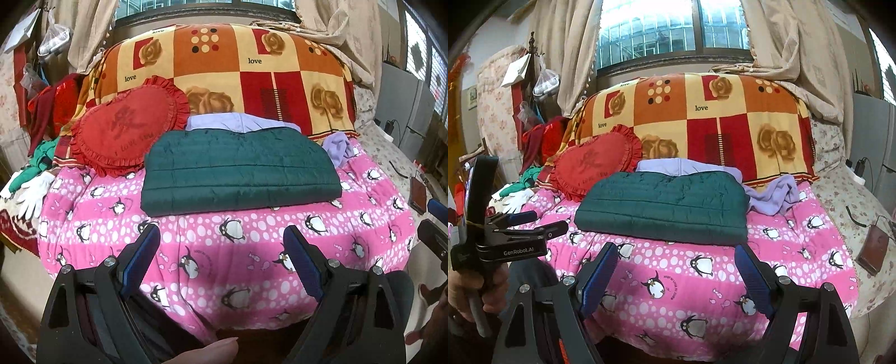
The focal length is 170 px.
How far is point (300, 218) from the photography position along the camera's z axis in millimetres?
352

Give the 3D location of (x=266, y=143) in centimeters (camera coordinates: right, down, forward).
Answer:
(11.8, -10.7, 43.7)

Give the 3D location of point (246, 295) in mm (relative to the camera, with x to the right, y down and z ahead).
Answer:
(44, 199, 256)

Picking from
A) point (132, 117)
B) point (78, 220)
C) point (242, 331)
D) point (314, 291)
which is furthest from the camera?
point (132, 117)

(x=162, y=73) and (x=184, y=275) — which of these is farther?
(x=162, y=73)

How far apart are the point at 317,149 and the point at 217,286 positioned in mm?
423

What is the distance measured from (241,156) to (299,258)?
0.31 m

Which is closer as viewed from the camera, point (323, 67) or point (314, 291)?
point (314, 291)

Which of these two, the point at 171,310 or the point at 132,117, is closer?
the point at 171,310

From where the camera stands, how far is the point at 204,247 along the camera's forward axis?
0.997ft

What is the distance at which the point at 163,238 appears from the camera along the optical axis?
12.20 inches

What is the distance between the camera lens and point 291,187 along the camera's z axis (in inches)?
13.31

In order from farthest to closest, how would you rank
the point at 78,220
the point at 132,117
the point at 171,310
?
the point at 132,117, the point at 78,220, the point at 171,310

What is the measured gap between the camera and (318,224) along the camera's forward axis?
0.34m

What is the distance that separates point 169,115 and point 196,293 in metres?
0.54

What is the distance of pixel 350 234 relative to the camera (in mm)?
314

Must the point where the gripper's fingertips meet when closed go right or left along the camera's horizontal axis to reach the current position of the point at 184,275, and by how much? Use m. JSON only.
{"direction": "left", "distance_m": 0.064}

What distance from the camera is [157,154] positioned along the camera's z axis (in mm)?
380

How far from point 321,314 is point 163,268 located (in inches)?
11.28

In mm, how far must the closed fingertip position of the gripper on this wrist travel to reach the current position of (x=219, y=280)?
191

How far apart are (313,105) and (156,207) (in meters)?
0.70

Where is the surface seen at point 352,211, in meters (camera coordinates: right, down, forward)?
(0.351, 0.077, 0.361)

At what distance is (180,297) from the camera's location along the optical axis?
0.24 m

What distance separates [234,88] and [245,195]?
465mm

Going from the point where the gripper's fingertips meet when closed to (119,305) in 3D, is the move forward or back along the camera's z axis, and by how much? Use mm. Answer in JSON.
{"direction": "back", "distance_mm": 86}

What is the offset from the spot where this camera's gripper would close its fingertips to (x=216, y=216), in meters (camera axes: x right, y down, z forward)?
(-0.011, 0.034, 0.222)

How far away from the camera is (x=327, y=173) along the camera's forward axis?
0.36 m
